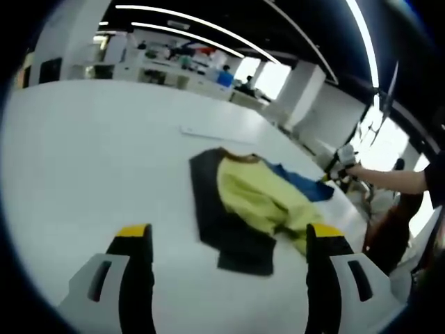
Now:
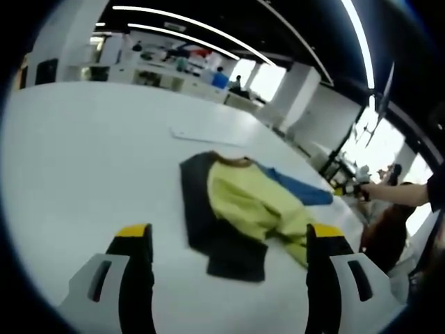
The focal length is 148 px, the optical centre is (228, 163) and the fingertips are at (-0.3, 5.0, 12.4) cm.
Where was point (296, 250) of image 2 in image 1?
[303, 246]
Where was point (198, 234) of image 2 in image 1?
[209, 228]
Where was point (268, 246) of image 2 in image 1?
[276, 240]
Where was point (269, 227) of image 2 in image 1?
[277, 221]
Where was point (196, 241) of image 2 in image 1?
[207, 235]
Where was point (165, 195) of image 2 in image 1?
[175, 191]
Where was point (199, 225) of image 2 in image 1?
[210, 219]
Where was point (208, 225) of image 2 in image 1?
[219, 219]
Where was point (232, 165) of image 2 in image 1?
[240, 161]
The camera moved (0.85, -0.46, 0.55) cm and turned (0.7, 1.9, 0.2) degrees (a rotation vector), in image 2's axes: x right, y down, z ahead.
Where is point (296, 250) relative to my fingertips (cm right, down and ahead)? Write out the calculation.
Match in image 1: (303, 246)
Lens distortion: too large to triangulate
Depth ≈ 22.3 cm
Right of the camera ≈ 13.0 cm
Down from the camera ≈ 16.6 cm
From the fingertips = (right, down, depth) - fingertips = (13.0, 16.6, 22.3) - (-0.3, 5.0, 12.4) = (13.3, 11.6, 9.9) cm
Between the fingers? no
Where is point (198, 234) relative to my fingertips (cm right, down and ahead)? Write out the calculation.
Match in image 1: (209, 228)
Lens distortion: small
Without the rotation = (209, 228) rotated by (-0.7, -1.9, -0.2) degrees = (204, 231)
Shift in x = 204 - 198 = 6 px, too small to triangulate
Depth ≈ 18.2 cm
Right of the camera ≈ -4.0 cm
Down from the camera ≈ 9.7 cm
From the fingertips = (right, down, depth) - fingertips = (-4.0, 9.7, 18.2) - (-0.3, 5.0, 12.4) = (-3.7, 4.7, 5.8) cm
Between the fingers? no
